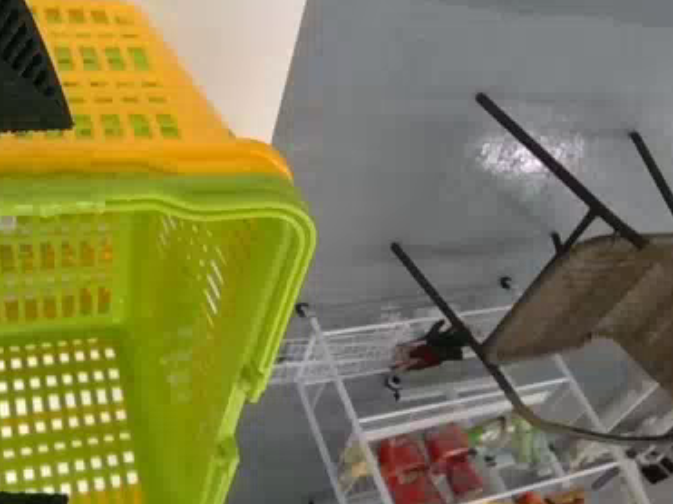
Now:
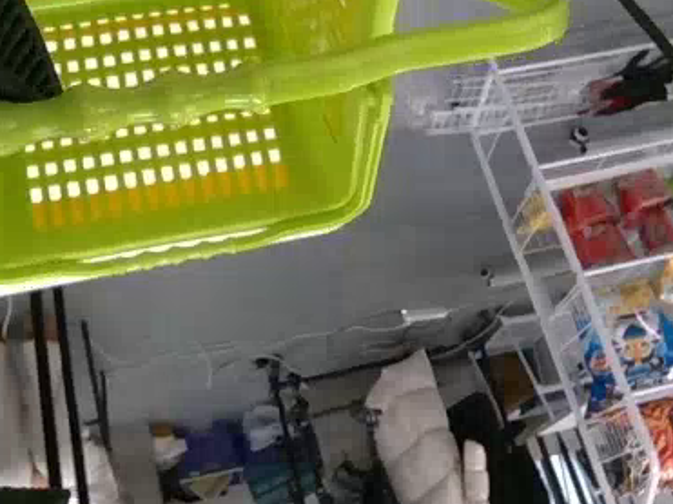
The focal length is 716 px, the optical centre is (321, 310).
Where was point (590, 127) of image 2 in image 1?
[402, 377]
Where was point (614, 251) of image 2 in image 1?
[425, 496]
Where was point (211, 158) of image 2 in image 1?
[73, 481]
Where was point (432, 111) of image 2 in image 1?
hidden
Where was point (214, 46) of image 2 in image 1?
[82, 376]
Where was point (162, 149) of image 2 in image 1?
[28, 473]
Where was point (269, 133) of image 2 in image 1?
[128, 457]
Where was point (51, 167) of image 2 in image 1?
out of view
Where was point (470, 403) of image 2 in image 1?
out of view
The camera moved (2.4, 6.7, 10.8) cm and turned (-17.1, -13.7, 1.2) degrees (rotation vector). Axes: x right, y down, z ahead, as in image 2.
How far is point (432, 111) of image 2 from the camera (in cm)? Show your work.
Match in image 1: hidden, so can't triangulate
Depth by eye ≈ 197.7 cm
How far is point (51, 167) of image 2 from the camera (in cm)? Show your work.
Match in image 1: out of view, so can't triangulate
Depth by eye ≈ 47.5 cm
